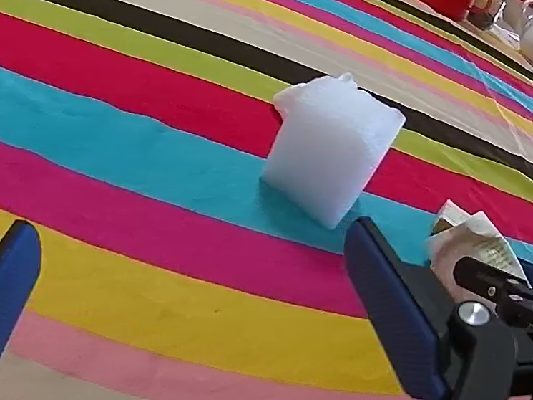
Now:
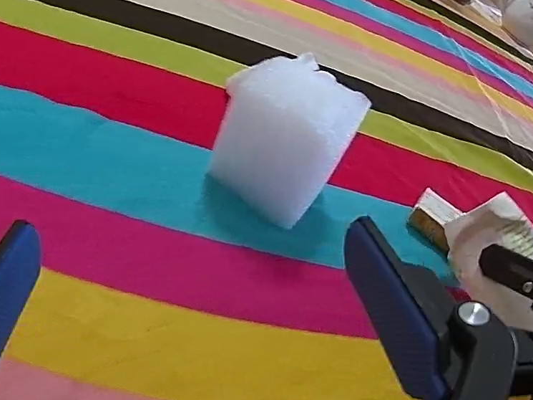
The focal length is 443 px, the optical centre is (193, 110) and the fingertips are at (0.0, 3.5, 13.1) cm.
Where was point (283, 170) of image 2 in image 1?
[330, 176]
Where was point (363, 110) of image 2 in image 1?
[398, 127]
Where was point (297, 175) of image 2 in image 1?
[343, 181]
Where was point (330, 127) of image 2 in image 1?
[373, 140]
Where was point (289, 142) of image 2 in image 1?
[336, 152]
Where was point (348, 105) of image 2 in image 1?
[387, 121]
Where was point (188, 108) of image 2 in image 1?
[241, 120]
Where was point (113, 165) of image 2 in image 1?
[179, 167]
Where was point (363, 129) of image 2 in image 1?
[395, 144]
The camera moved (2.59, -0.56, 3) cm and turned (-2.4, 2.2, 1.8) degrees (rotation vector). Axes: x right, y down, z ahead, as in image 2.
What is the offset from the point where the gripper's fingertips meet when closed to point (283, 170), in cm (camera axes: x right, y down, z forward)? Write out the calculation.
In image 1: (330, 176)
Lens distortion: too large to triangulate
Estimated depth ≈ 21.6 cm
Right of the camera = (x − centre x) × depth ÷ focal length = (283 − 193) × 21.6 ÷ 443 = 4.4 cm
Down from the camera = (y − centre y) × depth ÷ focal length = (170 − 110) × 21.6 ÷ 443 = 2.9 cm
Offset = (right, down, depth) − fingertips = (4.4, 2.9, 21.6) − (0.0, 3.5, 13.1) = (4.4, -0.6, 8.5) cm
Between the fingers? no
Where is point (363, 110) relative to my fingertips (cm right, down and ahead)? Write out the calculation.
In image 1: (398, 127)
Lens distortion: too large to triangulate
Estimated depth ≈ 22.4 cm
Right of the camera ≈ 9.1 cm
Down from the camera ≈ 0.0 cm
Offset = (right, down, depth) − fingertips = (9.1, 0.0, 22.4) − (0.0, 3.5, 13.1) = (9.1, -3.5, 9.3) cm
Between the fingers? no
